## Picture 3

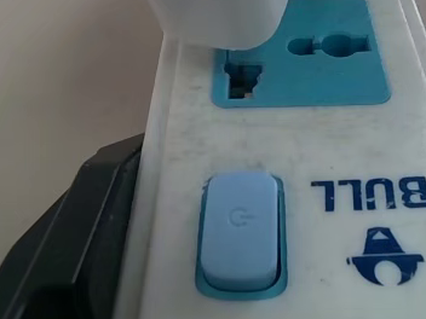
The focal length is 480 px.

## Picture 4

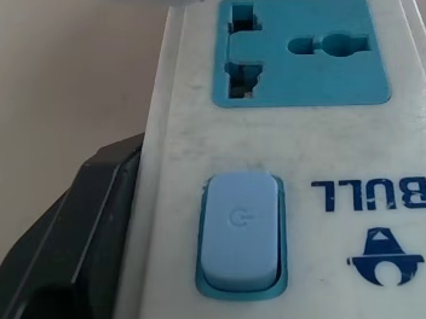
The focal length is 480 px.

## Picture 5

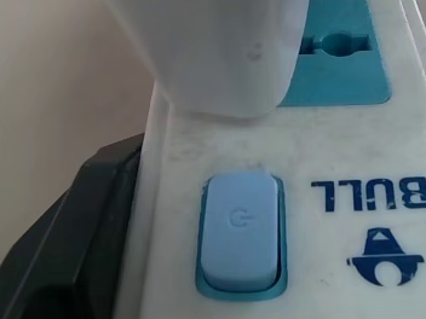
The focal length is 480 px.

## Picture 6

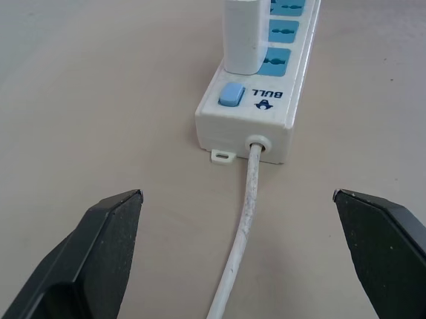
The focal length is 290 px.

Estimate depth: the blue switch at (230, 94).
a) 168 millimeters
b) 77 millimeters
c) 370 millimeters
a
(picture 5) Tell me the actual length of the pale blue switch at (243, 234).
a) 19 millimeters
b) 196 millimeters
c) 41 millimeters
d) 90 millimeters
a
